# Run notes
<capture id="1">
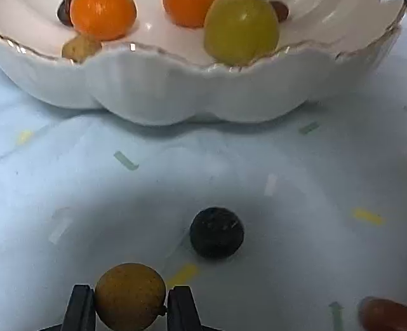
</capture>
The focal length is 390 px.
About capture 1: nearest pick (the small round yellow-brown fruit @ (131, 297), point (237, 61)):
The small round yellow-brown fruit @ (131, 297).
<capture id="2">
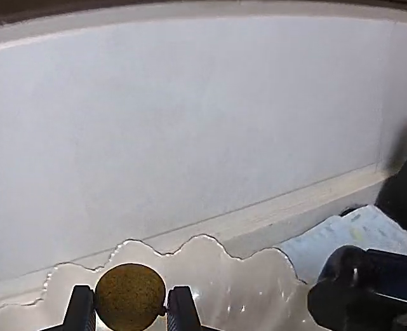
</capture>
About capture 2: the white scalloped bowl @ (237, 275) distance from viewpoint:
317 millimeters.
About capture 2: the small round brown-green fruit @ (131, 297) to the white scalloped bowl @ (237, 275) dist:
220 millimeters.
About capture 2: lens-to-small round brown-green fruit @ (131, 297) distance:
110 millimeters.
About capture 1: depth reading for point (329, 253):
159 millimeters.
